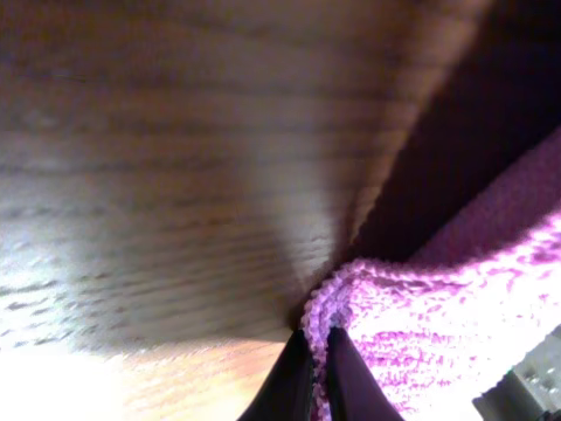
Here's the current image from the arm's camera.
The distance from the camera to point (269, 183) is 5 cm.
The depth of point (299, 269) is 7 cm.
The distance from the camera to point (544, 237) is 8 cm.
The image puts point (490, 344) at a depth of 11 cm.
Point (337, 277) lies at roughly 8 cm from the camera.
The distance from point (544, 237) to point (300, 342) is 6 cm.
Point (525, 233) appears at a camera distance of 8 cm.
